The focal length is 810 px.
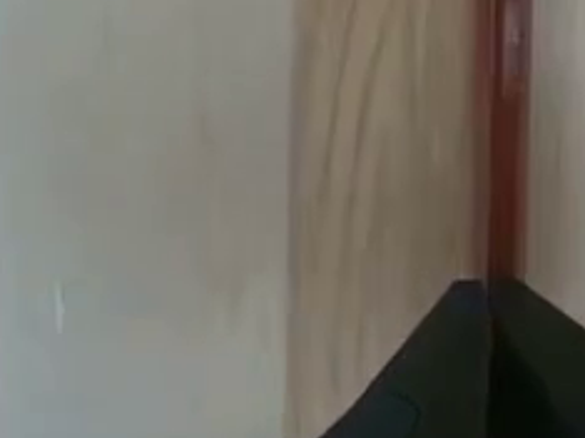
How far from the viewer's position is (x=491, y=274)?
4.42 inches

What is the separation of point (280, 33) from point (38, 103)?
0.03m

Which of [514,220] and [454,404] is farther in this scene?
[514,220]

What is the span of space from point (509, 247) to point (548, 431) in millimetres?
43

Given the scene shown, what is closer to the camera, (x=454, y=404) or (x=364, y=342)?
(x=454, y=404)

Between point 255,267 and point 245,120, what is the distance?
0.02m

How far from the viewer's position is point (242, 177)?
0.370ft

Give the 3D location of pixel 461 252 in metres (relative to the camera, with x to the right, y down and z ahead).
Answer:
(0.024, 0.005, 0.112)

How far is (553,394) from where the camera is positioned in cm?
7.2

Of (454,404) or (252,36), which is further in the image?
(252,36)

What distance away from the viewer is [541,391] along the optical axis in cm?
7.4

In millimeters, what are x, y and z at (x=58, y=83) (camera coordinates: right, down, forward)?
(-31, -18, 112)

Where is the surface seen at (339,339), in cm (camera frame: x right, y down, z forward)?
(0.7, 1.7, 11.7)

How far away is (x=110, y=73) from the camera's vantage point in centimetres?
11.1

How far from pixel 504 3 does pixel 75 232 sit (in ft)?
0.22

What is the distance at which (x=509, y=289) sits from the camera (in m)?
0.10

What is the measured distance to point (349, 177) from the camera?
0.364 feet

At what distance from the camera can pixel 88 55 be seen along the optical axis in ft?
0.36

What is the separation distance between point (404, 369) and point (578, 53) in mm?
52

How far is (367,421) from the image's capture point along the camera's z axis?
0.07 metres

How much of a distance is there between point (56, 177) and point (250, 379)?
0.04 m
